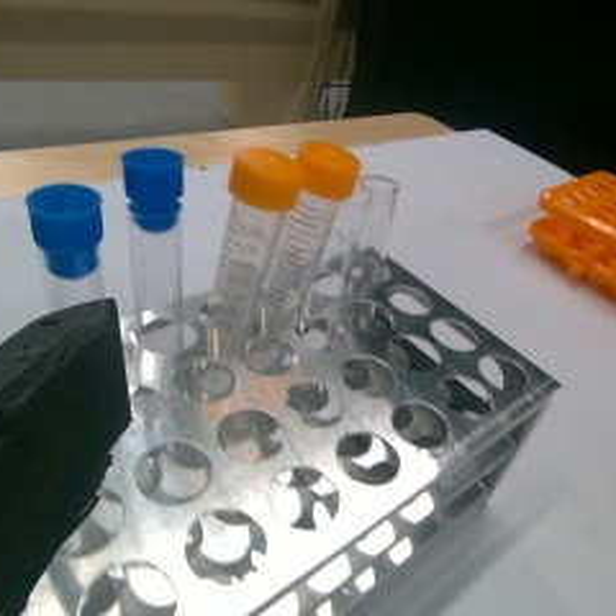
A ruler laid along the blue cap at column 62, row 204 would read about 2.2 centimetres.
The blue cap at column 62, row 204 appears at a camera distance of 12.6 centimetres.
